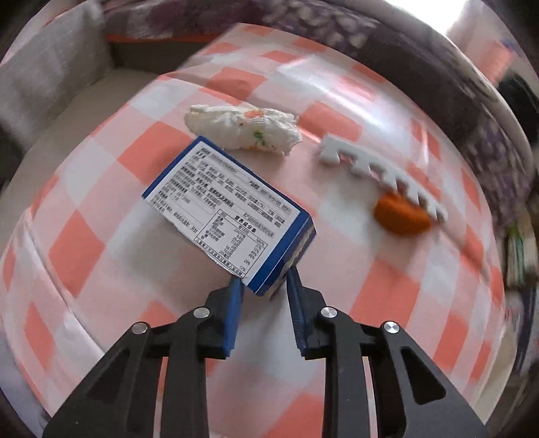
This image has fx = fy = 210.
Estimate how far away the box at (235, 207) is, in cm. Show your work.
Physical size ≈ 5.1 cm
Edge pixels: (202, 250), (259, 178)
Apparent size = √((259 - 202)² + (250 - 178)²) = 92 px
Depth = focal length · physical size / apparent size = 210 · 5.1 / 92 = 11.6 cm
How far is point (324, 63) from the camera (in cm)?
22.6
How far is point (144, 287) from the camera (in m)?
0.114
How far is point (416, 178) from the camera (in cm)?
16.2
